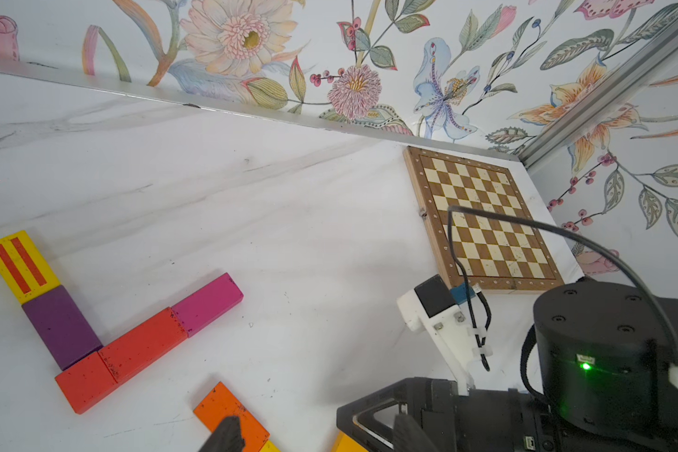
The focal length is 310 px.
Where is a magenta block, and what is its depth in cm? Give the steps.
Location: (207, 304)
Opposite edges: (199, 290), (217, 318)
Size in the image = sqrt((217 - 199)**2 + (318 - 290)**2) = 33 px
Physical size ~ 3.0 cm
Distance from the camera = focal length * physical size / size in the image = 310 * 3.0 / 33 = 28.2 cm
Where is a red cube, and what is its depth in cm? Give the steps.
Location: (86, 386)
Opposite edges: (76, 363), (100, 400)
Size in the image = sqrt((100 - 76)**2 + (400 - 363)**2) = 44 px
Physical size ~ 3.2 cm
Distance from the camera = focal length * physical size / size in the image = 310 * 3.2 / 44 = 22.5 cm
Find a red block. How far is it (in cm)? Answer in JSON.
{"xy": [144, 343], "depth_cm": 25.7}
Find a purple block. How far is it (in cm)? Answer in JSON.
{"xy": [62, 326], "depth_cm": 24.3}
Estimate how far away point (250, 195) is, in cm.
37.9
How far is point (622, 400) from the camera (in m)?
0.152
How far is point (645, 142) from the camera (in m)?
0.551
